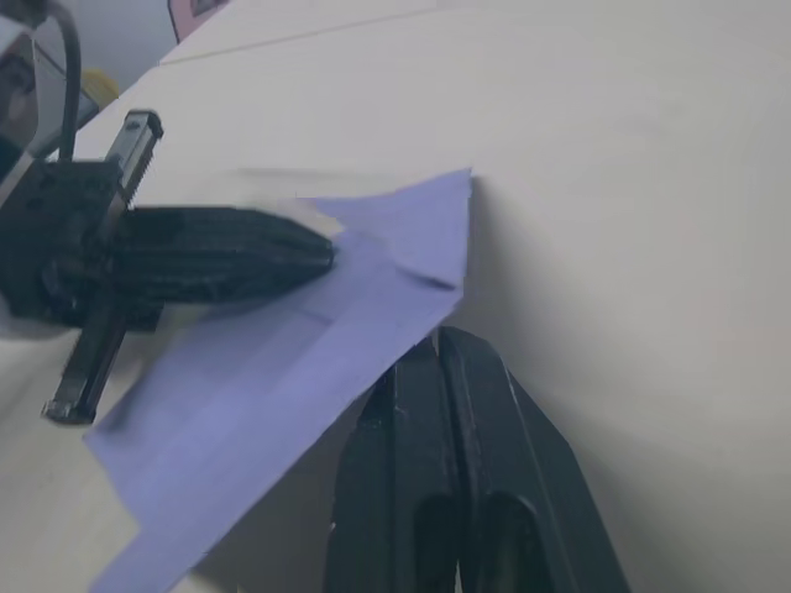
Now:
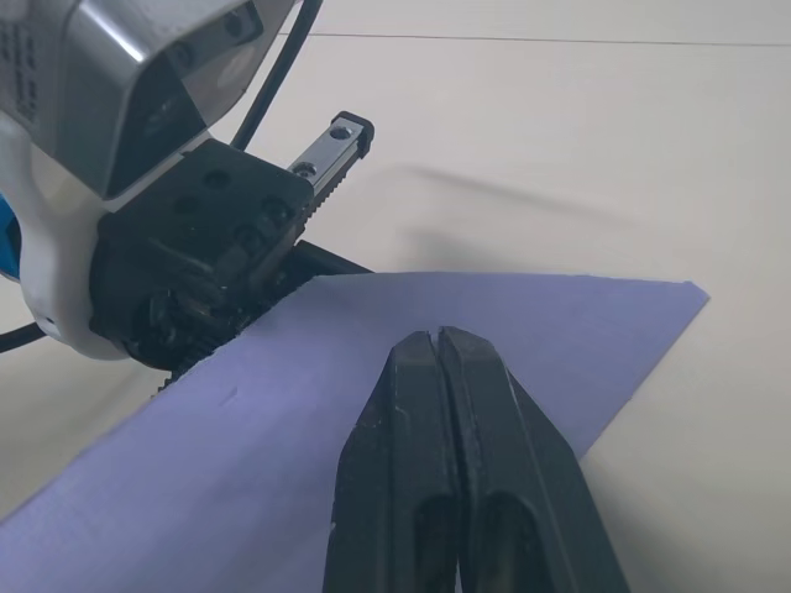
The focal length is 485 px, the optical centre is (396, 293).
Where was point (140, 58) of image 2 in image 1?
out of view
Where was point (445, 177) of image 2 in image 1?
[301, 171]
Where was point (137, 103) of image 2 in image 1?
out of view
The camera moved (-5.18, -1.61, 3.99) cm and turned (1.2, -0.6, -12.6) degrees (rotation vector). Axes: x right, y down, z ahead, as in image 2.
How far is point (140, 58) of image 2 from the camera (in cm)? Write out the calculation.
Match in image 1: out of view, so can't triangulate
Estimated depth ≈ 6.0 cm
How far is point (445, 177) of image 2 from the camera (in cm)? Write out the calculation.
Match in image 1: (301, 171)
Lens distortion: small
Without the rotation = (301, 171) rotated by (-1.2, 0.6, 12.6) degrees = (334, 165)
Parallax in x = 334 - 445 = -111 px
Pixels from centre = 334 - 396 = -62 px
Depth = (focal length * move right - pixels from centre * move ahead) / parallax = (485 * (-5.18) - (-62) * 3.99) / (-111) = (-2512.3 - (-247.38)) / (-111) = -2264.92 / (-111) = 20.4 cm
